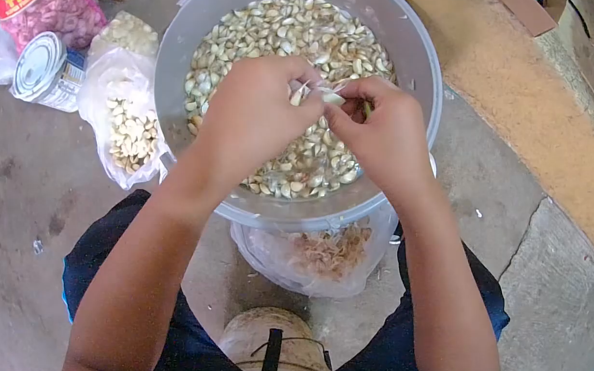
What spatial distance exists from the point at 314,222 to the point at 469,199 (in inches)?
21.46

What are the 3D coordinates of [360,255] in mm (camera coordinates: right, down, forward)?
(132, 147, 609)

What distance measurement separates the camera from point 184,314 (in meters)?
0.325

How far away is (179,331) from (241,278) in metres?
0.409

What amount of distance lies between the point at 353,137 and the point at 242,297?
63.1 centimetres

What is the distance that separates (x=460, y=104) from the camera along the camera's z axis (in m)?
0.763

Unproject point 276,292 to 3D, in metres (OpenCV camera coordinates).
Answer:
(-0.054, 0.276, 0.740)

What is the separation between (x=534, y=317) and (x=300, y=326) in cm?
97.9

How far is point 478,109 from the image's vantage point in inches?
29.83

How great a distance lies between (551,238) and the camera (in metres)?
0.845

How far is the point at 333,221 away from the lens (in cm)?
53.2

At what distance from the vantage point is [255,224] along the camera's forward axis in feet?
1.700

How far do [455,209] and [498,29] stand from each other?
1.687 feet

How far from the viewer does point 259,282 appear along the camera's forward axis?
2.418ft

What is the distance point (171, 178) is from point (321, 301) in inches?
25.87

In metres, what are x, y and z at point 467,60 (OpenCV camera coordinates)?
(0.419, -0.312, 0.604)

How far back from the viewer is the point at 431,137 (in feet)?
1.764

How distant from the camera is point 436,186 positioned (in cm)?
21.7
